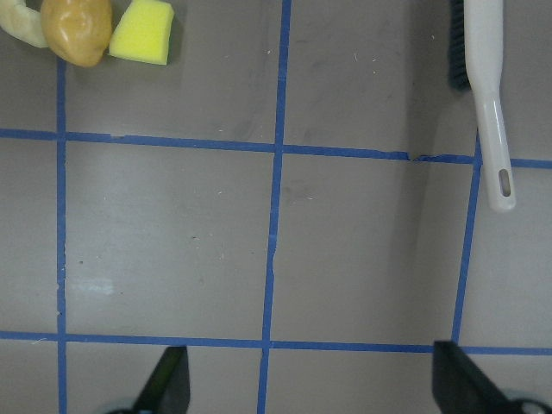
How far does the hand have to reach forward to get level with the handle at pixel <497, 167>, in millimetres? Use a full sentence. Moving straight along its axis, the tool tip reaches the level of the handle at pixel <497, 167> after 242 mm.
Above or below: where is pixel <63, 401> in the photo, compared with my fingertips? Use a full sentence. In the photo, pixel <63, 401> is below the fingertips.
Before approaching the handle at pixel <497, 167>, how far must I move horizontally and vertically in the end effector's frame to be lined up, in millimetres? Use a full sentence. To line the gripper up with the handle at pixel <497, 167> in its own frame, it should move 201 mm to the right and 73 mm up.
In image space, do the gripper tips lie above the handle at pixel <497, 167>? No.
